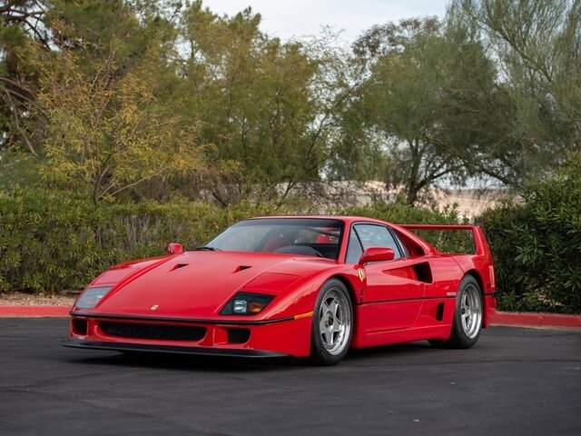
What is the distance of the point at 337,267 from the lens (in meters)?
8.58

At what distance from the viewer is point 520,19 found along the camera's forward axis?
28.4m

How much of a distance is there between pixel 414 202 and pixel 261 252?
34.7m

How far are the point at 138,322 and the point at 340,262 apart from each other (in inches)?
74.5

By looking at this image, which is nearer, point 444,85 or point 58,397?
point 58,397

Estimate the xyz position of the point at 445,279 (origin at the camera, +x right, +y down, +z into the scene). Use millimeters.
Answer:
(1490, 590, 10141)

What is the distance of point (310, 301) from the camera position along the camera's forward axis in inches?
319

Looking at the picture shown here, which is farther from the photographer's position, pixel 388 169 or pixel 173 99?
pixel 388 169

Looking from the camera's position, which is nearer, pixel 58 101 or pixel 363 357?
pixel 363 357

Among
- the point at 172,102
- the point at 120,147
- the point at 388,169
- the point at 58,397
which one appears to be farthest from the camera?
the point at 388,169

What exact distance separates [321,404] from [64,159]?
1432 centimetres

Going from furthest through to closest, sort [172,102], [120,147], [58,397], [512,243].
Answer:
[172,102], [120,147], [512,243], [58,397]

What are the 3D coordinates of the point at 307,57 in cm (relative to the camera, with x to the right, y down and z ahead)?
(61, -586, 3856)

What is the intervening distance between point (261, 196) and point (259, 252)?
89.4ft

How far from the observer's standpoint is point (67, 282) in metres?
16.4

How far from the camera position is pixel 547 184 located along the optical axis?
53.3ft

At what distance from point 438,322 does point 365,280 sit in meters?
1.50

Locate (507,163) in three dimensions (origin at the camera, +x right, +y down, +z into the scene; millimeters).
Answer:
(6633, -1683, 32281)

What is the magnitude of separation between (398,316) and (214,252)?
1718mm

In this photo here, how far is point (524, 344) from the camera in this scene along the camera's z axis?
1127 centimetres

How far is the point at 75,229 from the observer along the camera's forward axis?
53.6 ft

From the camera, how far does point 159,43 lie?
33.0 metres

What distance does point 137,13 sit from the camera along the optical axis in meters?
36.2
